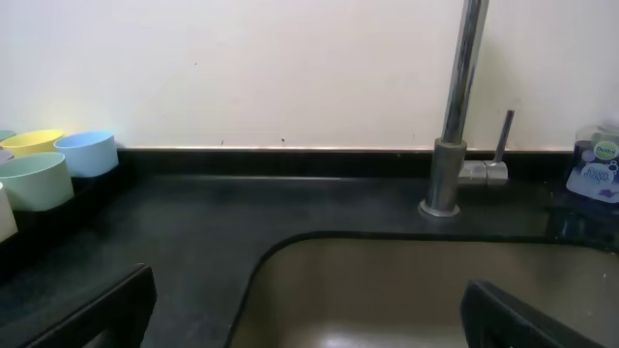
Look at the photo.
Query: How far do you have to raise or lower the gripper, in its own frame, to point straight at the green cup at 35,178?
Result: 9.9 cm down.
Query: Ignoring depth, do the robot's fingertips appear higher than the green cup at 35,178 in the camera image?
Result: No.
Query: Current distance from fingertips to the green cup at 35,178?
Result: Approximately 41.8 cm.
